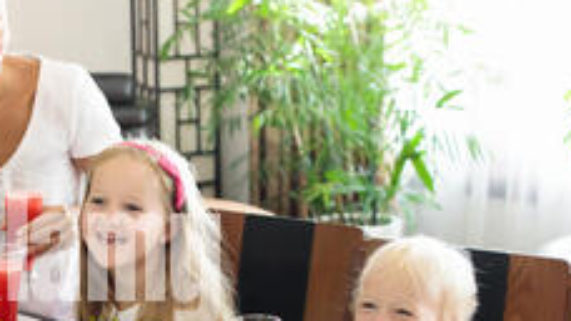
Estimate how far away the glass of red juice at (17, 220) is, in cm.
269.5
